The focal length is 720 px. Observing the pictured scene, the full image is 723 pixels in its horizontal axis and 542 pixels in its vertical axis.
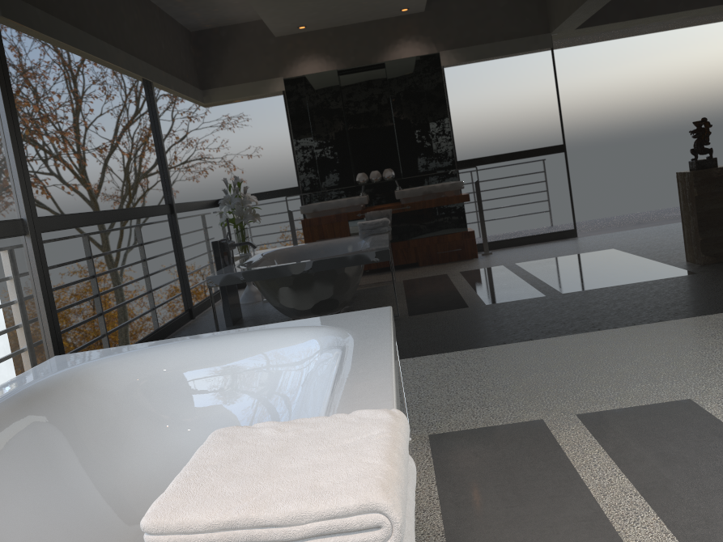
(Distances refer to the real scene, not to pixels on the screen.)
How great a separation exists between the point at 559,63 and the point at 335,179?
1.31 metres

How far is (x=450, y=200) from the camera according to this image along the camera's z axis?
3829mm

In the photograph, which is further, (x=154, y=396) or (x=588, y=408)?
(x=588, y=408)

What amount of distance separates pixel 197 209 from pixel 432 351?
4.91ft

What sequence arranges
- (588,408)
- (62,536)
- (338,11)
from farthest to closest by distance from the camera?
(338,11) > (588,408) > (62,536)

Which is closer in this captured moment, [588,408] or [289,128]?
[588,408]

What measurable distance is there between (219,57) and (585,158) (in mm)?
2007

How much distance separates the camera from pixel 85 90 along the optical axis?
3.82 meters

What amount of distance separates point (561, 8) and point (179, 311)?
259 cm

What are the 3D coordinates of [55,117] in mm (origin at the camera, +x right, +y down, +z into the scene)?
(-1652, -828, 3849)

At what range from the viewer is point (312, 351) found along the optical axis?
2.44 metres

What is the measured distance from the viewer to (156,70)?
3.80 meters

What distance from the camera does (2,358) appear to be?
6.57 metres

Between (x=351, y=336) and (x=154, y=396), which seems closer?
(x=351, y=336)

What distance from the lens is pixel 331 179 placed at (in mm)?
3837

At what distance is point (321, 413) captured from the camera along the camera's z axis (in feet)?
5.29

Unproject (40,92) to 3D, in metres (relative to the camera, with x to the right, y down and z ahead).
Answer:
(-1.73, -0.96, 3.83)

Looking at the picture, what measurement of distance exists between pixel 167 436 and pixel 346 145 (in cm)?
190

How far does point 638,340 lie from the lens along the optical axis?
357cm

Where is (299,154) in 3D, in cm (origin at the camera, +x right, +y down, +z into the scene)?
(-33, -62, 383)

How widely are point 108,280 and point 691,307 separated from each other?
316 cm

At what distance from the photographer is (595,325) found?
3884 mm

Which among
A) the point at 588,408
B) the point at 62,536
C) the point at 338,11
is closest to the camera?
the point at 62,536
